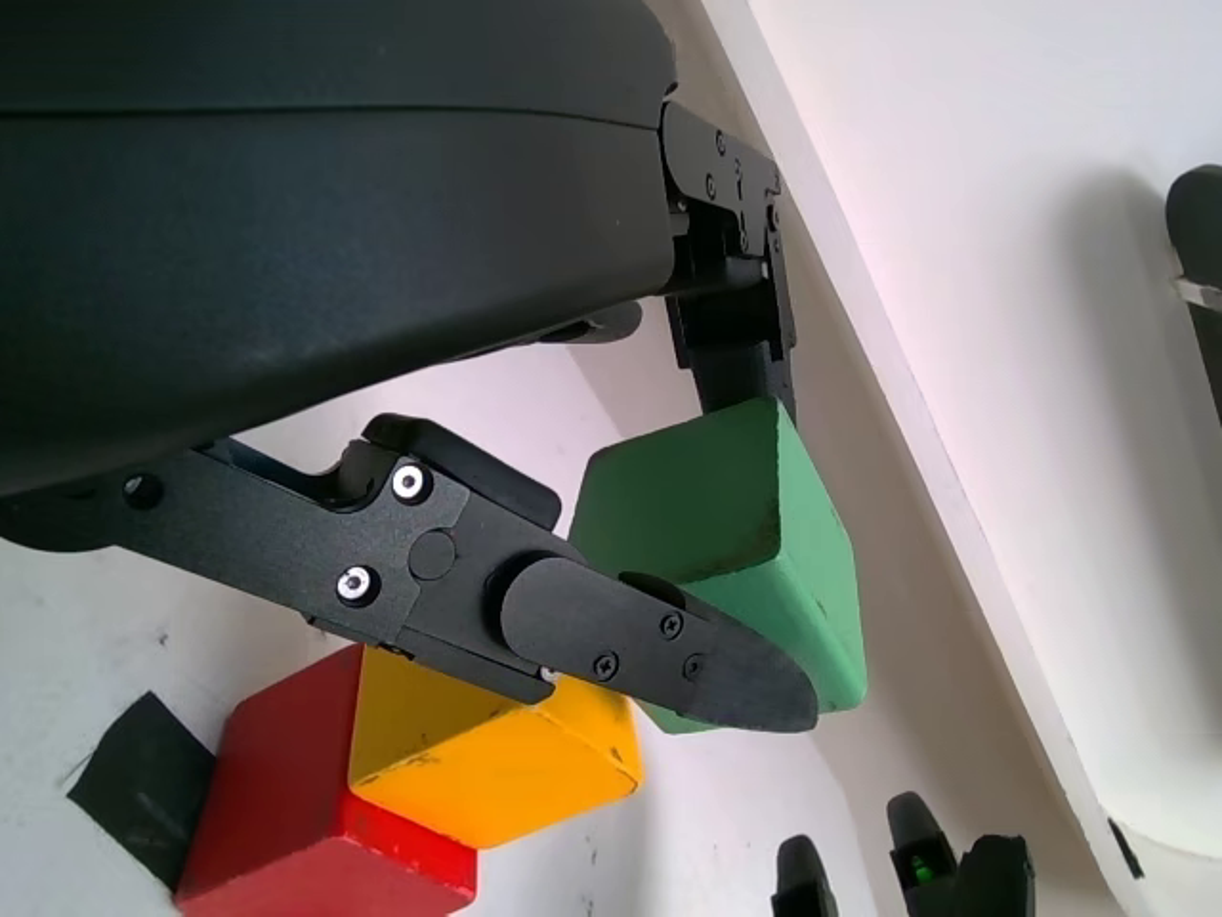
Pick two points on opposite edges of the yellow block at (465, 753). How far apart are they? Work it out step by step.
True size ~ 6.2 cm
Edge pixels: (353, 737), (640, 780)
Size in the image = sqrt((640 - 353)**2 + (780 - 737)**2) = 290 px
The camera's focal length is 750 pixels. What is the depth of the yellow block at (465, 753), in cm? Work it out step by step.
Depth = focal length * true size / size in the image = 750 * 6.2 / 290 = 16.0 cm
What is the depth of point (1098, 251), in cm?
74.1
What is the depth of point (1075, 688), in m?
0.92
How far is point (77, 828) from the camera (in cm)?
14.7
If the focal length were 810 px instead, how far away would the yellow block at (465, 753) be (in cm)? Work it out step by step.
Depth = focal length * true size / size in the image = 810 * 6.2 / 290 = 17.3 cm
